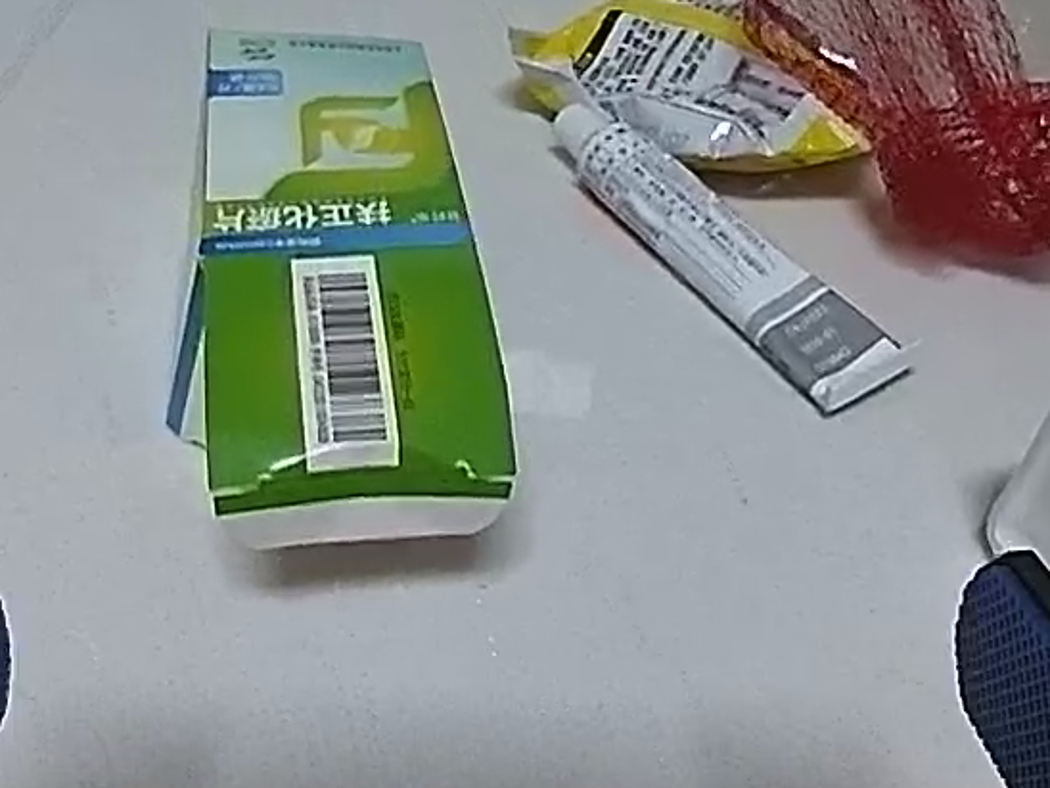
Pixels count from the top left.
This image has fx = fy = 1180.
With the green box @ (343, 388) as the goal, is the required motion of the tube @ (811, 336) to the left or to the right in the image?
Left
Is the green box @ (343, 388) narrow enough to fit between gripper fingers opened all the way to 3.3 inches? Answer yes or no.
Yes
